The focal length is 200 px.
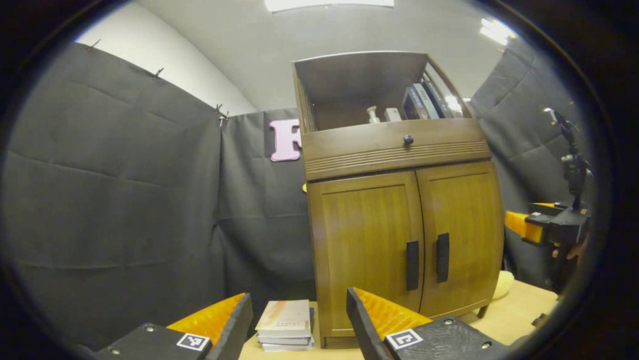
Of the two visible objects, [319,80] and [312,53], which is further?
[312,53]

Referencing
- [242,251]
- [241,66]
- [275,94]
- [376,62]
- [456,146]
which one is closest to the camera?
[456,146]

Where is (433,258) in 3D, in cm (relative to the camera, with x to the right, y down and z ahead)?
(27.3, 19.5, 37.5)

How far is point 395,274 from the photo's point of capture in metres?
0.39

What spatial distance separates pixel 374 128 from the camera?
1.580ft

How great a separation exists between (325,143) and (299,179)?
0.63 metres

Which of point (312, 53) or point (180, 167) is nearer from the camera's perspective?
point (180, 167)

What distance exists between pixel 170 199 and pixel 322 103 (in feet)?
3.04

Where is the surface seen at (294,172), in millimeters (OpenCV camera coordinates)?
(-139, -51, 1116)

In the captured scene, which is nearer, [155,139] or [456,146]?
[456,146]

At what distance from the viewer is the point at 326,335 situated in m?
0.37

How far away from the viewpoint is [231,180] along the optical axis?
1.09m

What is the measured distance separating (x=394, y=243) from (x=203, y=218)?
0.93 meters

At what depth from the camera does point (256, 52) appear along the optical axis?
1.90 metres

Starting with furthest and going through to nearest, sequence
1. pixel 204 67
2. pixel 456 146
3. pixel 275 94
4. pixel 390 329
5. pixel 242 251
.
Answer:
pixel 275 94, pixel 204 67, pixel 242 251, pixel 456 146, pixel 390 329

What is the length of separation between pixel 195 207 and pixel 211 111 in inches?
31.60

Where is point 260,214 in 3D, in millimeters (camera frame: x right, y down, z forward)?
(-323, 214, 1040)

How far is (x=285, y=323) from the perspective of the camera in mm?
408

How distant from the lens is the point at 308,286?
94.2 centimetres

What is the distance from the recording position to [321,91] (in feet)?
2.93

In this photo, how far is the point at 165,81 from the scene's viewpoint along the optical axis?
757 millimetres

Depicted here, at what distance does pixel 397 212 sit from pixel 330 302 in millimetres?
298

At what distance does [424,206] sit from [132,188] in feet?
3.26
